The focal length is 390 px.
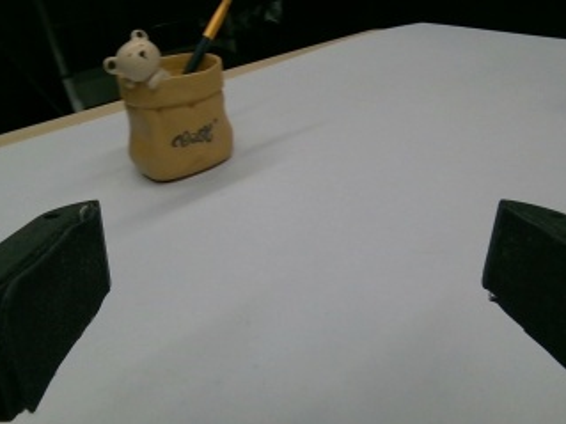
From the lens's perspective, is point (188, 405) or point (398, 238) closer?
point (188, 405)

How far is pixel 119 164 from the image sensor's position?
329 millimetres

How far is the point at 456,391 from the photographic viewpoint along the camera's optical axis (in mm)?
156

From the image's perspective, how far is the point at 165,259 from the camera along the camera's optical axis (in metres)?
0.227

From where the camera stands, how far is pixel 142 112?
267 mm

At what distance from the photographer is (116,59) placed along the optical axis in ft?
0.791

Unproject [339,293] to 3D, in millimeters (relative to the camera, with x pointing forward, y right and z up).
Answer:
(200, 29, -42)

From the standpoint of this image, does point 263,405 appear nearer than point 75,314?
No

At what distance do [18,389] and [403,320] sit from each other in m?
0.162

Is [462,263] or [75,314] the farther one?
[462,263]

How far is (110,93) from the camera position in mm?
1597

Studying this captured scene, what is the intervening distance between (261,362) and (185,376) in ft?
0.111

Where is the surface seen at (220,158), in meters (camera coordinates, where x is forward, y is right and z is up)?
(0.311, -0.051, 0.043)

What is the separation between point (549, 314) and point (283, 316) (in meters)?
0.129

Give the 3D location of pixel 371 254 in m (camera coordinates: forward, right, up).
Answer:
(0.222, 0.050, -0.024)

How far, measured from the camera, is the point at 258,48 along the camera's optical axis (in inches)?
67.88

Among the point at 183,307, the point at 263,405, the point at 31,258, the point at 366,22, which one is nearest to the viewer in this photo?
the point at 31,258

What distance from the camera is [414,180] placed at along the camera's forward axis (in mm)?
282

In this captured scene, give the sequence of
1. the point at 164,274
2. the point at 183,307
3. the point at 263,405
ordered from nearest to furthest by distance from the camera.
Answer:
the point at 263,405
the point at 183,307
the point at 164,274

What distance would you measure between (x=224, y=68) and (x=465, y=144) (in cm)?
112.9

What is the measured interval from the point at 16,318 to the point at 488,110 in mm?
407

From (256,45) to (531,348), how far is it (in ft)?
5.785

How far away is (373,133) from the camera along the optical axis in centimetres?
34.5
